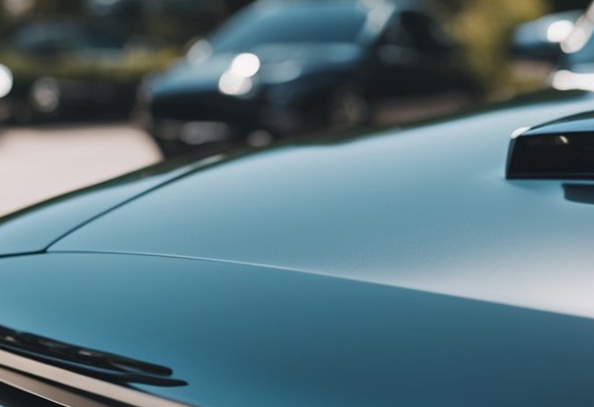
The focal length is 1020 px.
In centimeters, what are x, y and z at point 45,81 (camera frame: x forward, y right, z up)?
(1528, -371, 181)

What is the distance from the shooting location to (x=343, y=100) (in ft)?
26.6

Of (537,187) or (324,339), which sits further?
(537,187)

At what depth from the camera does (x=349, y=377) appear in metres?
0.83

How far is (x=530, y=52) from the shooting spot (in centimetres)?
269

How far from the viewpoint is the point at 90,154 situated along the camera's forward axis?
11455 millimetres

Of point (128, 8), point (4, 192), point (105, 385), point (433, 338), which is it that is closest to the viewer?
point (433, 338)

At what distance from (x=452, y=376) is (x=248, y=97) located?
6949mm

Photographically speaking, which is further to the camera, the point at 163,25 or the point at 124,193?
the point at 163,25

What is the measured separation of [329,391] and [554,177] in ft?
1.55

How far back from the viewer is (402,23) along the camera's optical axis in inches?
353

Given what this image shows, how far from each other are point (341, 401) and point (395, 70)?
26.1ft

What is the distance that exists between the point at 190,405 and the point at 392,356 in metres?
0.19

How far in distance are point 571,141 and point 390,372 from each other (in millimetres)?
501

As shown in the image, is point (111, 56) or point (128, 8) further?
point (128, 8)

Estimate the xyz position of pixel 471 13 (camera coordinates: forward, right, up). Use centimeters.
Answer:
(1631, 283, 309)

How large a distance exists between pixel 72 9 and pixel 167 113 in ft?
131

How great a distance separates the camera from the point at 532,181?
1.18 meters

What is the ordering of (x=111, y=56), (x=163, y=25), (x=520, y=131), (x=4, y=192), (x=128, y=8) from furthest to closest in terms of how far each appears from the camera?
(x=128, y=8) > (x=163, y=25) > (x=111, y=56) > (x=4, y=192) > (x=520, y=131)

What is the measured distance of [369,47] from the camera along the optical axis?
8450 millimetres

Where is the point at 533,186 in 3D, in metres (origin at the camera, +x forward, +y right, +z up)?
(1.16, 0.27, 0.02)

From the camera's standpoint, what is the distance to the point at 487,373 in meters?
0.78

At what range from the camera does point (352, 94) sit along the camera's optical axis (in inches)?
322
